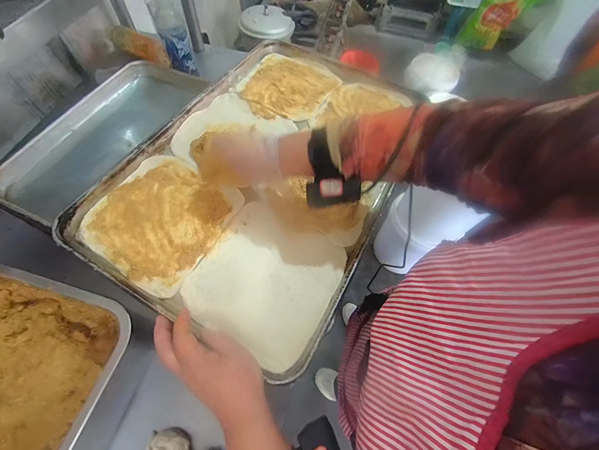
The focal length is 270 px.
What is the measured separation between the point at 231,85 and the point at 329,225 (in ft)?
1.263

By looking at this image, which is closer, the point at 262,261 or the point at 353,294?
the point at 262,261

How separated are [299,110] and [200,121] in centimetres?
19.7

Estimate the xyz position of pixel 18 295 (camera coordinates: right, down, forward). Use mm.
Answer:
(-449, 112, 433)

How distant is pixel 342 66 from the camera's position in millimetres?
608

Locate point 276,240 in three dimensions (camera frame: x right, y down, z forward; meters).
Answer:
(-0.035, 0.024, 0.418)

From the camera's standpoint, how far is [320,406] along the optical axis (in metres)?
1.186

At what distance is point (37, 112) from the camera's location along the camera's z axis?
72.2 centimetres

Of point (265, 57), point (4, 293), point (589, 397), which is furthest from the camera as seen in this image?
point (265, 57)

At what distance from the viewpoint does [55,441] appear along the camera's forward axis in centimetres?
33.6

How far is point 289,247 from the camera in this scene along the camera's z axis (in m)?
0.413

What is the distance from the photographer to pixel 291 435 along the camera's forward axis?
1072 mm

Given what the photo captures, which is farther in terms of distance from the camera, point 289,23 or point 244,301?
point 289,23

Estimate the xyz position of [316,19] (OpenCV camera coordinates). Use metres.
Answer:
(0.114, -1.337, 1.768)

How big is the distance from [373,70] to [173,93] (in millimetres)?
1636

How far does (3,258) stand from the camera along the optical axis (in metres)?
0.650

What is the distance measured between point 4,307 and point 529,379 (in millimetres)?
653

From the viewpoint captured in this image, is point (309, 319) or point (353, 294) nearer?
point (309, 319)

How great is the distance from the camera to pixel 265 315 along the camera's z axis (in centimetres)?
36.2

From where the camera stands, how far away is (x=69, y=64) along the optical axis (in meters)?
0.782

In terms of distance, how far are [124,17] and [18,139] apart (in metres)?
0.495

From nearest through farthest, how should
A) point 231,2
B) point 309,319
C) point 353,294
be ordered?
point 309,319 < point 353,294 < point 231,2

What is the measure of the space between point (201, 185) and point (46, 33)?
0.726 metres
